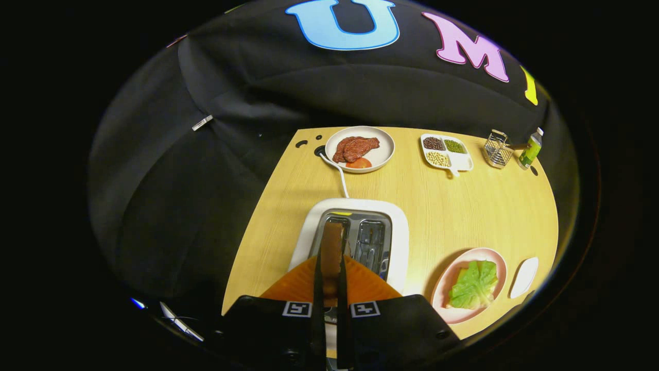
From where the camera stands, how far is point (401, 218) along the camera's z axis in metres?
0.166

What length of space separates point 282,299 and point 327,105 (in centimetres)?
59.8

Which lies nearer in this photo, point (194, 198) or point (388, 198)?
point (388, 198)

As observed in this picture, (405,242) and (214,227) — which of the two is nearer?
(405,242)

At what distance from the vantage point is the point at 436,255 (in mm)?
267

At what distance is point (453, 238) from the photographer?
27.8 centimetres

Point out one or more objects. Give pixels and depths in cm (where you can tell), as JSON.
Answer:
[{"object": "pink plate", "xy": [447, 278], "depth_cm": 22.1}, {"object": "toaster", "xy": [396, 231], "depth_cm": 16.0}, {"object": "wooden table", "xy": [453, 205], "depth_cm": 31.9}, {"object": "white tray", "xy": [524, 276]}]

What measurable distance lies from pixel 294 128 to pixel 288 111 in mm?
92

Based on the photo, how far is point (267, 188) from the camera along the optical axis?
0.448 metres

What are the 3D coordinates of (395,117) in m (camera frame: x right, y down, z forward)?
(0.212, -0.297, 0.507)

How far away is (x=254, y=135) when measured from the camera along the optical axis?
640 mm

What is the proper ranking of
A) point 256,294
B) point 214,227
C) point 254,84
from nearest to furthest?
point 256,294 < point 254,84 < point 214,227

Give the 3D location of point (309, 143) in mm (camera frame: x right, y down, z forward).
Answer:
(-83, -187, 539)

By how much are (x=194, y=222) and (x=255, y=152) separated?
0.446 m

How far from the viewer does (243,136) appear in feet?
2.021

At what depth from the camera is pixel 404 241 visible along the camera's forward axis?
0.151 m

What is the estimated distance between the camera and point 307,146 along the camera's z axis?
0.530m

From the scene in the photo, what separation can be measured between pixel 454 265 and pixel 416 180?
0.243m
